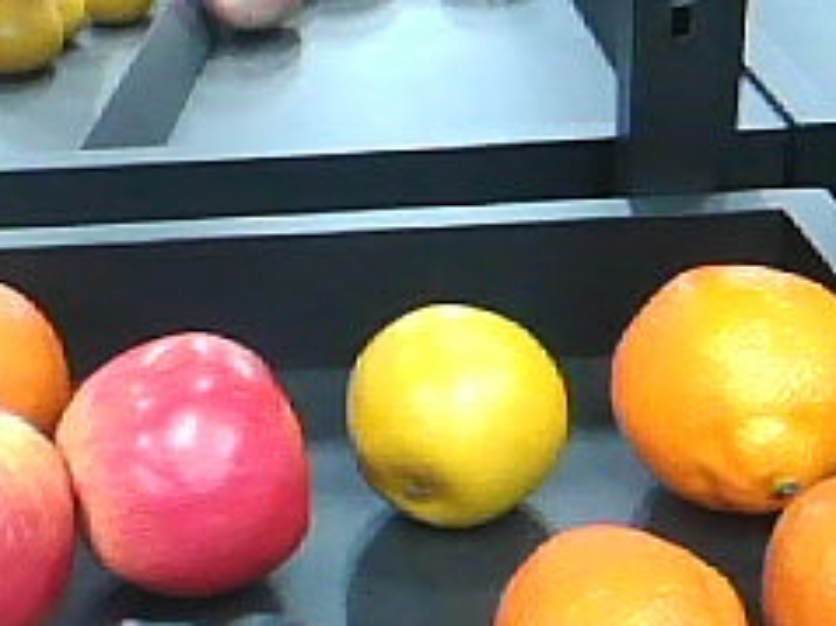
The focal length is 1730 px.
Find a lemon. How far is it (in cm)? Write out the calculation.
Location: (459, 410)
Endpoints: (376, 333), (534, 492)
Size in pixels = √((534 − 376)² + (492 − 333)²) = 224 px
Actual size ≈ 8.4 cm
Distance = focal length × actual size ÷ size in pixels = 1730 × 8.4 ÷ 224 = 64.9 cm
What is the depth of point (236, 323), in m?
0.810
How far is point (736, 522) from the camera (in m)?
0.661
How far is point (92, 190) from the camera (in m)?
0.908
